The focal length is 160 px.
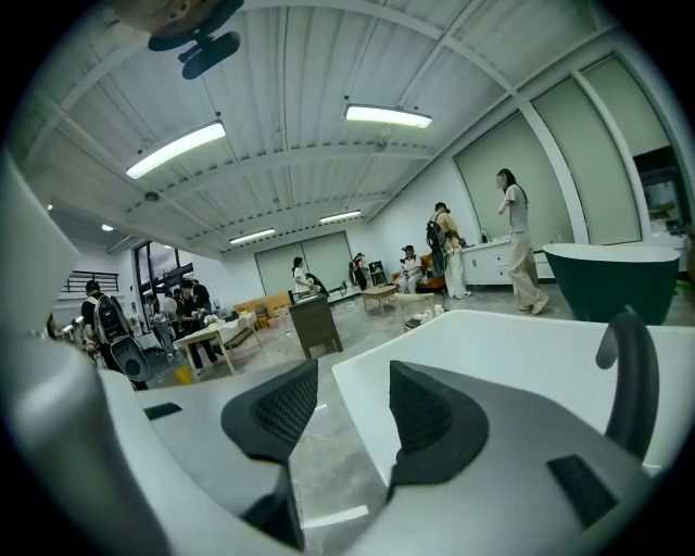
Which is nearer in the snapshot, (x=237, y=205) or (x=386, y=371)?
(x=386, y=371)

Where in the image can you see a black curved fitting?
(632,375)

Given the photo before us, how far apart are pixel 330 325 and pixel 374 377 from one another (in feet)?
4.820

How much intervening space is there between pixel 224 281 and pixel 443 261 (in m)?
5.885

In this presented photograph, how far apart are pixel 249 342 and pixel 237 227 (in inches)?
112.13

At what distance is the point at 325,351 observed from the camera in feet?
6.995

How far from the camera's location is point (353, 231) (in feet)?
17.281

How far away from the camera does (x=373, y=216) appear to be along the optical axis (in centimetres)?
539.9

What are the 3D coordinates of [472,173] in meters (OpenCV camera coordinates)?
(2.216, -1.923, 2.246)

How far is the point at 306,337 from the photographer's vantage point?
1.870 m

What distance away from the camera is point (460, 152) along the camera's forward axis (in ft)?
7.423

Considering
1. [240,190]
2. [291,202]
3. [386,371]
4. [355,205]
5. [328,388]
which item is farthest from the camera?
[355,205]

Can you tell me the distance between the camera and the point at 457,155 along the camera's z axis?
2353 millimetres

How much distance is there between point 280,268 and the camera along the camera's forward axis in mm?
4867

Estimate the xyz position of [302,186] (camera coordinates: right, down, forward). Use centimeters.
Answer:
(-98.4, -191.7, 303.7)

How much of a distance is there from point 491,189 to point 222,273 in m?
6.990

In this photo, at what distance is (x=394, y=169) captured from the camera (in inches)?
129.34

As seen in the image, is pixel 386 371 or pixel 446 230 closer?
pixel 386 371
